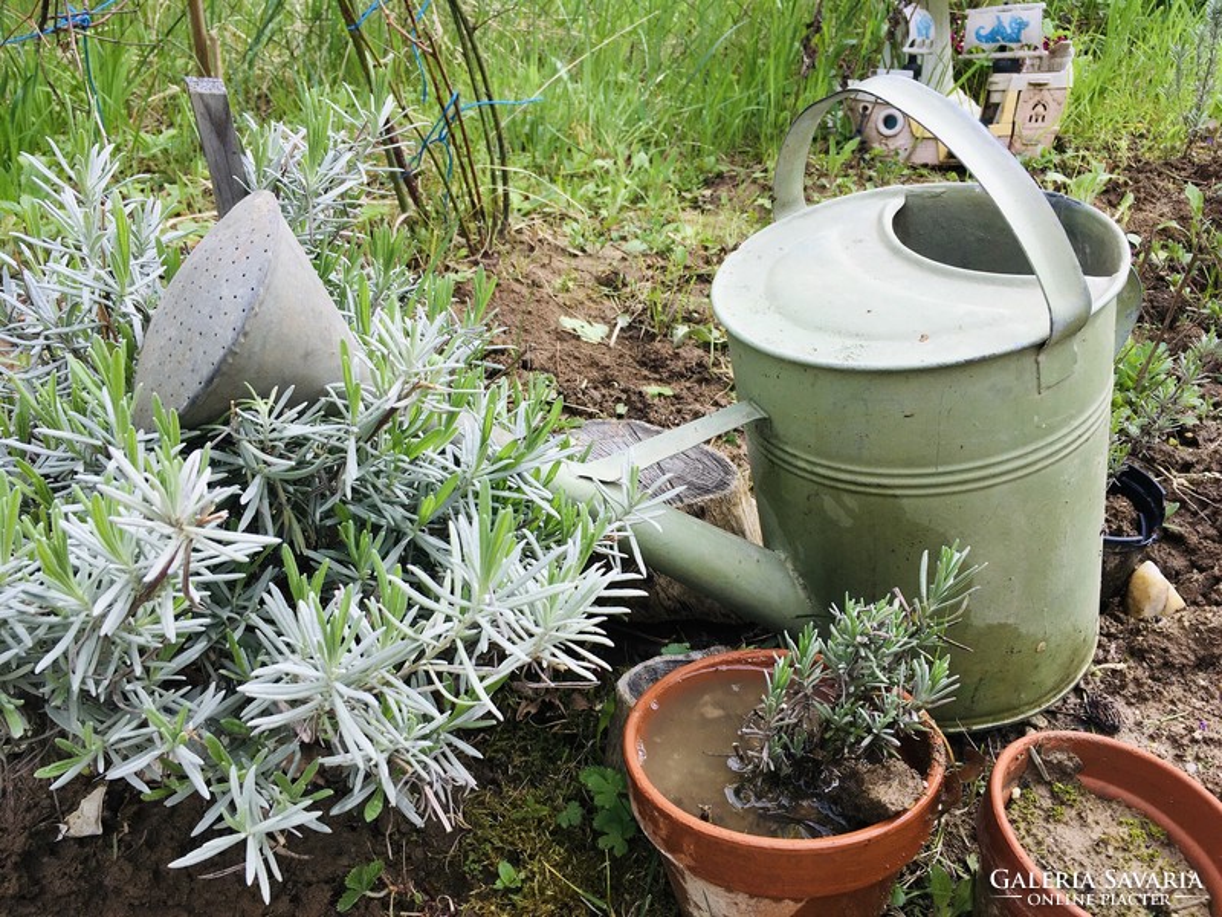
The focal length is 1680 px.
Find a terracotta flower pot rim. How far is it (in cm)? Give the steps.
Location: (761, 839)
Endpoints: (627, 723), (926, 809)
Size in pixels = sqrt((926 - 627)^2 + (809 - 723)^2) = 311 px
True size: about 17.9 cm
Distance from the camera = focal length * true size / size in pixels = 1680 * 17.9 / 311 = 96.7 cm
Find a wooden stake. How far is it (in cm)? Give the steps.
Location: (219, 141)
Endpoints: (203, 77), (232, 207)
Size in pixels = sqrt((232 - 203)^2 + (207 - 77)^2) = 133 px
True size: about 7.7 cm
Distance from the camera = focal length * true size / size in pixels = 1680 * 7.7 / 133 = 97.3 cm
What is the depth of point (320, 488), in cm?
89.4
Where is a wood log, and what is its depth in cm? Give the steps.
Location: (694, 499)
Endpoints: (651, 424), (721, 622)
Size in pixels = sqrt((721 - 651)^2 + (622 - 424)^2) = 210 px
True size: about 15.2 cm
Distance from the camera = focal length * true size / size in pixels = 1680 * 15.2 / 210 = 121.6 cm
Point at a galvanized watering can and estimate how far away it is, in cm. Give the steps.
Location: (831, 398)
Endpoints: (167, 306), (1106, 436)
Size in pixels = sqrt((1106 - 167)^2 + (436 - 306)^2) = 948 px
True size: about 57.8 cm
Distance from the camera = focal length * true size / size in pixels = 1680 * 57.8 / 948 = 102.4 cm
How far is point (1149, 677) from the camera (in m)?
1.19
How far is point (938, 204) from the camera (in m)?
1.16
